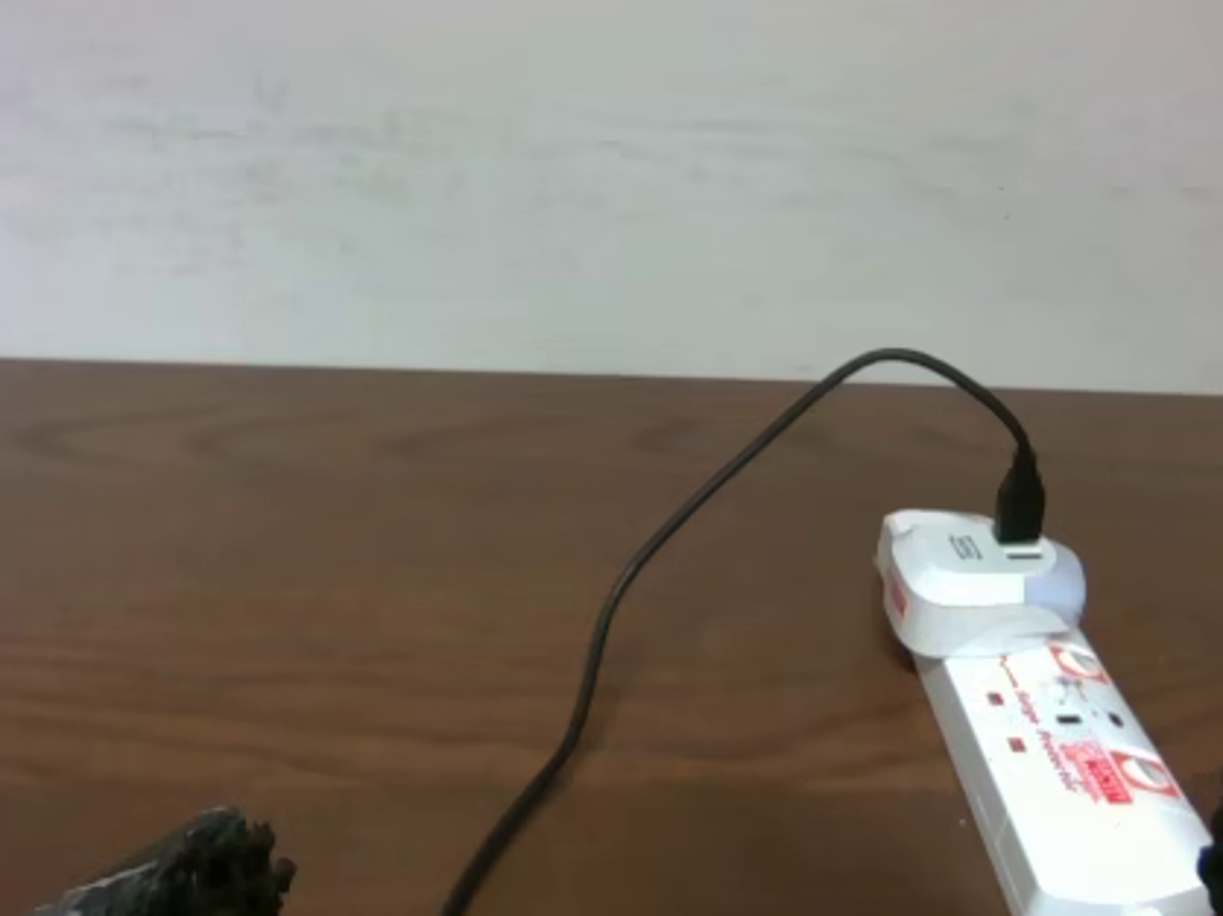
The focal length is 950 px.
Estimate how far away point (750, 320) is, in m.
0.61
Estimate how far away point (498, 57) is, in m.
0.52
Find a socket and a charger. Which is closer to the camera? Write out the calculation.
Socket: pixel (1048, 730), depth ~ 31.3 cm
Charger: pixel (1022, 501), depth ~ 35.0 cm
Compare the depths: 31.3 < 35.0
Closer to the camera: socket
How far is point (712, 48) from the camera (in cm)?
52.4
